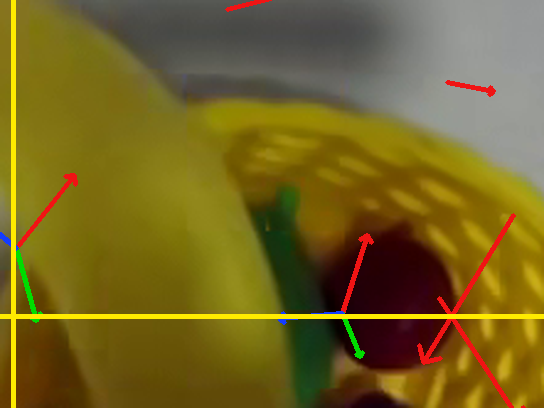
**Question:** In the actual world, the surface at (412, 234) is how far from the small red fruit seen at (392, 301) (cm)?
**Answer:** Around 2.4 cm, point to point.

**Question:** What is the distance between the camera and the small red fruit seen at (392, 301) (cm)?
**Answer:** Around 31.7 cm.

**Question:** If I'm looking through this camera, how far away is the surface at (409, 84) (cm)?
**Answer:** It's 36.1 cm away.

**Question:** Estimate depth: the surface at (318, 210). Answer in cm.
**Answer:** Close to 32.7 cm.

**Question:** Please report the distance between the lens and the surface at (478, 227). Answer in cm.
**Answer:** About 29.6 cm from the camera.

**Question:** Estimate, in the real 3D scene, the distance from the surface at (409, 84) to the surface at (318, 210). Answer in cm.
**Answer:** Around 6.9 cm.

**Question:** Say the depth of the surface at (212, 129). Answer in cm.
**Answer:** About 24.0 cm.

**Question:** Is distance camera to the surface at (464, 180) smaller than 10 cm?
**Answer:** no

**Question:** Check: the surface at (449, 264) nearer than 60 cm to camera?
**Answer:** yes

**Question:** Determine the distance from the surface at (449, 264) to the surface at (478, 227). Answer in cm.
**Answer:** Close to 3.0 cm.

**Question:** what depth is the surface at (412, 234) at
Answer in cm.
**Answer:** Maybe 32.5 cm.

